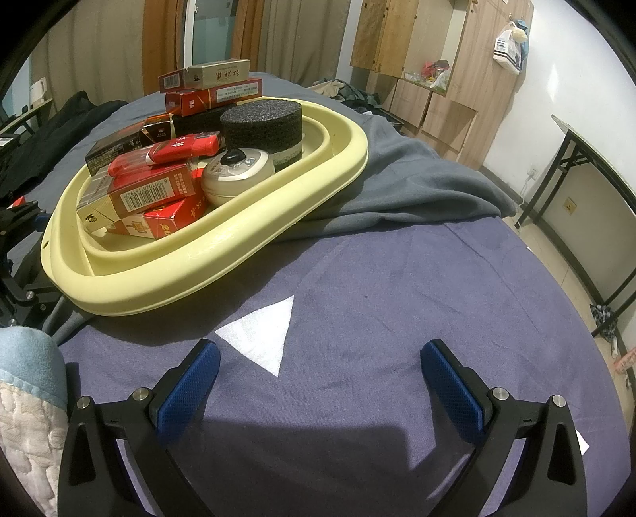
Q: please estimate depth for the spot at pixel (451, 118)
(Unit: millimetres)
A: I'd estimate 1138 millimetres.
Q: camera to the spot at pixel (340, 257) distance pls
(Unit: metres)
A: Approximately 0.151 metres.
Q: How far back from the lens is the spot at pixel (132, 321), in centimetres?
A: I'd estimate 10.8 centimetres.
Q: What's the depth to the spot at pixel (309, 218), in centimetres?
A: 15.8 centimetres.
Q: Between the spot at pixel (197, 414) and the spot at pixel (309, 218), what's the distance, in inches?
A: roughly 5.1 inches
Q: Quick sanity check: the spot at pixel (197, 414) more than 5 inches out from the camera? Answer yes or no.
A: No.
